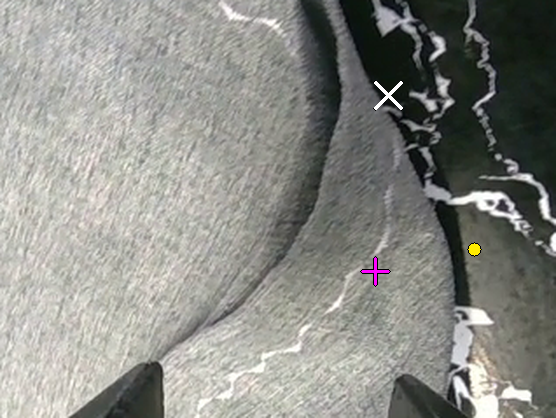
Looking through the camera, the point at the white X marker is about 17.6 centimeters away.
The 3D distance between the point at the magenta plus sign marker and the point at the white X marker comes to 4.6 centimeters.
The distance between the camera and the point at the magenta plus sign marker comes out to 18.5 centimeters.
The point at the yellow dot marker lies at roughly 17.9 centimeters from the camera.
